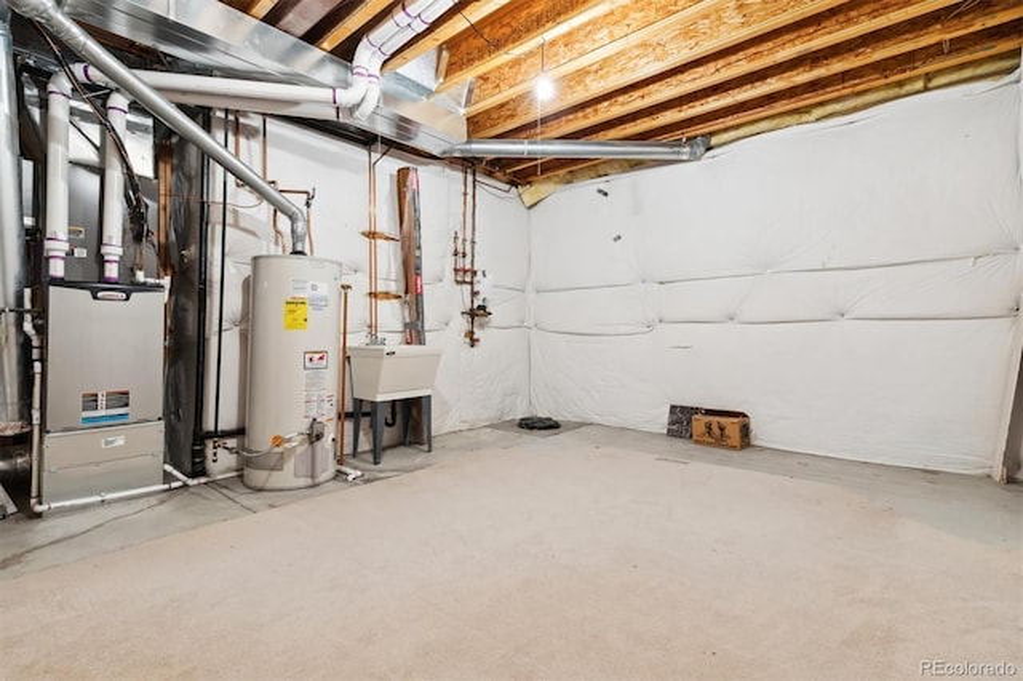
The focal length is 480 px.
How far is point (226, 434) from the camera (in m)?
3.095
